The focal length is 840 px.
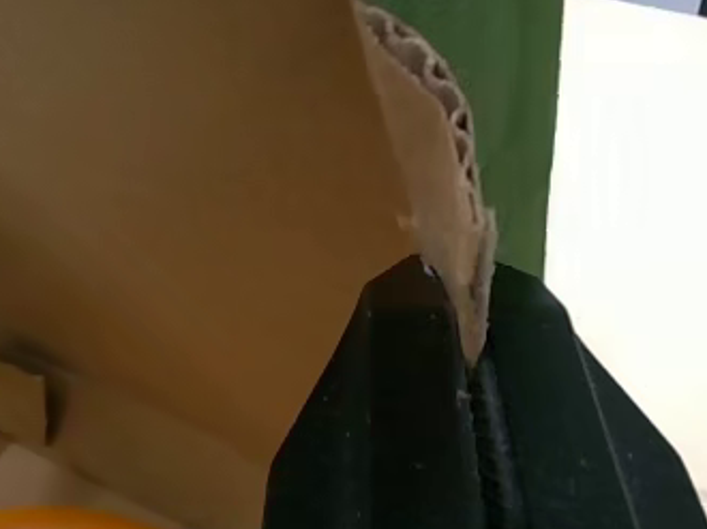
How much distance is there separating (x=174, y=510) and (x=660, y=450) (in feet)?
0.804

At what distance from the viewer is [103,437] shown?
28.2 cm

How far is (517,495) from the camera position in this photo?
0.203 feet

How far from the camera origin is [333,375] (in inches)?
2.81

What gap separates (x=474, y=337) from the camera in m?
0.072

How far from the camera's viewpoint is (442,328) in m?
0.072

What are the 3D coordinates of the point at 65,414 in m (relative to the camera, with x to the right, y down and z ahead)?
(-0.096, 0.049, 0.285)

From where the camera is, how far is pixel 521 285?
3.04 inches

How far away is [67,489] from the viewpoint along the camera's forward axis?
29.3cm

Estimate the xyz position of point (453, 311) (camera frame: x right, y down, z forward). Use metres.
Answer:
(0.009, 0.004, 0.074)

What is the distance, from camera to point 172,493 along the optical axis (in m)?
0.282

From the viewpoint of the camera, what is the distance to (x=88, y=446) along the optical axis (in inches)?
11.31

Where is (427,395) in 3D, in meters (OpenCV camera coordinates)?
(0.006, 0.010, 0.067)
